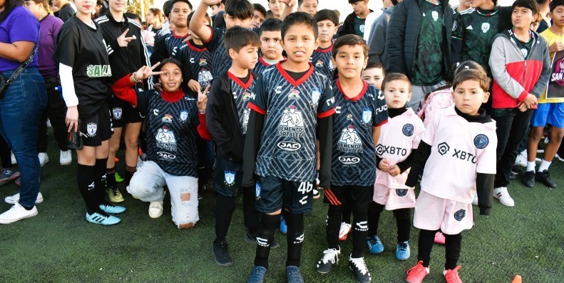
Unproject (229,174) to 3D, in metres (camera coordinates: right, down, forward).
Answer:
(-0.38, 0.24, 2.79)

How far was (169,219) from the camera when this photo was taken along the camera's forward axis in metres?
3.48

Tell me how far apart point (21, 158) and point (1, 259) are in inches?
33.7

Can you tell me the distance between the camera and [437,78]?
12.8ft

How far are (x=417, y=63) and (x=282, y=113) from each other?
2.10 m

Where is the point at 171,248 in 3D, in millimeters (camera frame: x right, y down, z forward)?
(-865, 834, 2996)

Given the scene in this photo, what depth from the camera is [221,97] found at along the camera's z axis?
2679 millimetres

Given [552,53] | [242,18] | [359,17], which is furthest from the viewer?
[359,17]

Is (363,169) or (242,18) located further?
(242,18)

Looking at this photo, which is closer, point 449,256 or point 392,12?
point 449,256

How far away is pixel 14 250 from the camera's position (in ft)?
9.57

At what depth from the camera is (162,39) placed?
3856mm

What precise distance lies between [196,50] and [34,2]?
5.38 ft

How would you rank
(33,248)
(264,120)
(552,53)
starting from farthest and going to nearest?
(552,53), (33,248), (264,120)

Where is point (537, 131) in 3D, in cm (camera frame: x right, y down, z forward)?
(290, -12, 436)

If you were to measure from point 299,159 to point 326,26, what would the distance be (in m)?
1.91

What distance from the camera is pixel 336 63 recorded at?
2601 millimetres

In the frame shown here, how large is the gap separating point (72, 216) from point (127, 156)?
741 millimetres

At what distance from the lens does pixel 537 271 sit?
9.09 ft

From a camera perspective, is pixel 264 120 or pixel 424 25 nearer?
pixel 264 120

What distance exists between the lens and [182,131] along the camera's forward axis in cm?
337

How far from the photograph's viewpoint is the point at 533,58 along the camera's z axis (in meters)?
3.81

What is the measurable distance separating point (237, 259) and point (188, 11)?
259cm
